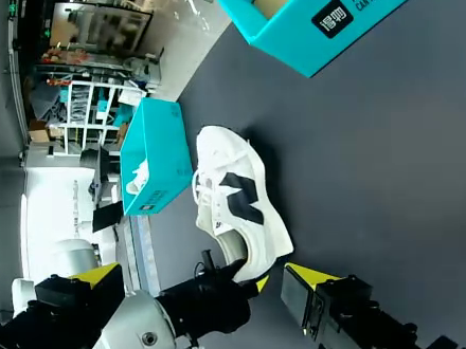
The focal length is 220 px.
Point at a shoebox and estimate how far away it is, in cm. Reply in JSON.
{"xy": [285, 15], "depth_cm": 20.0}
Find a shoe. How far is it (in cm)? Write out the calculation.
Pixel: (228, 180)
Endpoints: (198, 215), (265, 190)
Size in pixels = sqrt((265 - 198)^2 + (215 - 190)^2) = 72 px
Real size: about 11.8 cm
Distance from the camera = focal length * real size / size in pixels = 220 * 11.8 / 72 = 36.1 cm
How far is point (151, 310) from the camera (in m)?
0.210
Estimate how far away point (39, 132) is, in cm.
370.0
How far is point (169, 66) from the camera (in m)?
2.881
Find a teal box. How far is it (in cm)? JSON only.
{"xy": [156, 140], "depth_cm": 63.5}
